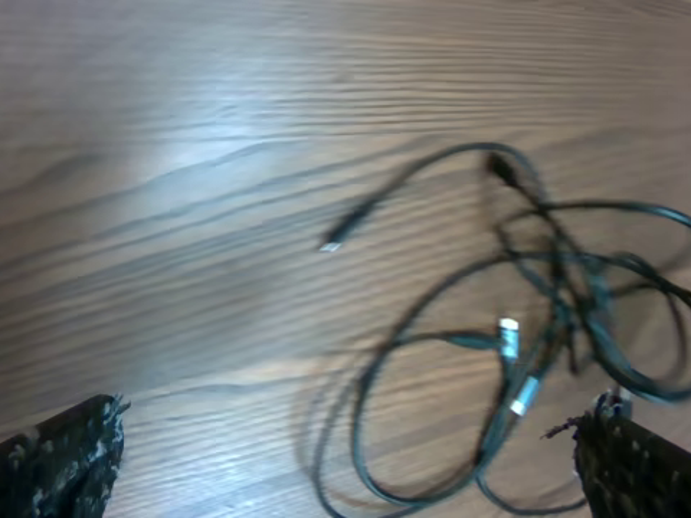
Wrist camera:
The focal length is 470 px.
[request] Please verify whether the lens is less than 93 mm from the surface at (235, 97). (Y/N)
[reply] N
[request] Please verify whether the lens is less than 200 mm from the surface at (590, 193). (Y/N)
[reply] N
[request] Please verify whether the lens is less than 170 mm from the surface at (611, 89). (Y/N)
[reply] N
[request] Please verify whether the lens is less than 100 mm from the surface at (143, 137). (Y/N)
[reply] N
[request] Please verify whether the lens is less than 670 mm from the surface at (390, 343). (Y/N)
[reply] Y
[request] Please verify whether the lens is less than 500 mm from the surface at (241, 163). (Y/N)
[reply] Y
